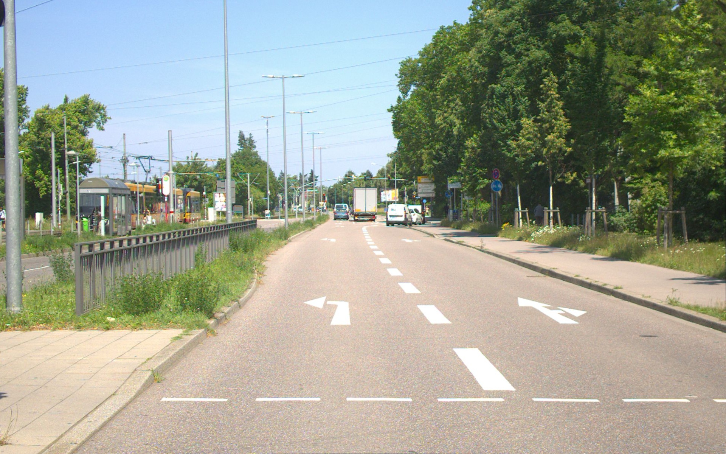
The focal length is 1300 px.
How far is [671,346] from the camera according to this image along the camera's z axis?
14058 mm

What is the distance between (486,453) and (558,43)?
52.8 meters

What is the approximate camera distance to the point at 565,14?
61.5 metres

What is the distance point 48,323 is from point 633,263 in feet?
61.2

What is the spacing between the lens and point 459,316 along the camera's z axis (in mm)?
17671

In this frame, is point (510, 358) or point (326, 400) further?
point (510, 358)

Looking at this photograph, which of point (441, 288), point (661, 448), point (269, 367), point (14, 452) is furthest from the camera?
point (441, 288)

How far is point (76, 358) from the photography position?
38.6ft

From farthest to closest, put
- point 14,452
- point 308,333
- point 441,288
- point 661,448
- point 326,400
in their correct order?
point 441,288 > point 308,333 > point 326,400 > point 661,448 > point 14,452

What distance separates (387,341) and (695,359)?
3.42m

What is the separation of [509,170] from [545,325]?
52918 millimetres

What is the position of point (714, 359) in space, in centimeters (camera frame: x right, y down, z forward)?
(349, 135, 1278)

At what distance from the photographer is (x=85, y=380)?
34.6ft

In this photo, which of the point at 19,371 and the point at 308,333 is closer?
the point at 19,371

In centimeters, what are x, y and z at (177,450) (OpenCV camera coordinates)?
(-112, 139, 795)

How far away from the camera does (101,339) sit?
1354 cm

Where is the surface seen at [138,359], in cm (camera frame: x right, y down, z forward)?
(-201, 123, 1170)

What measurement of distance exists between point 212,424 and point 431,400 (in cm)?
188

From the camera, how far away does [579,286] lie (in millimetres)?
24709

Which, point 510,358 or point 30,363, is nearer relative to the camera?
point 30,363

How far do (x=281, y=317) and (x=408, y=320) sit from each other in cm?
176

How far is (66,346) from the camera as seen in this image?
12.9m

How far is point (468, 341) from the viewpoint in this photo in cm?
1437
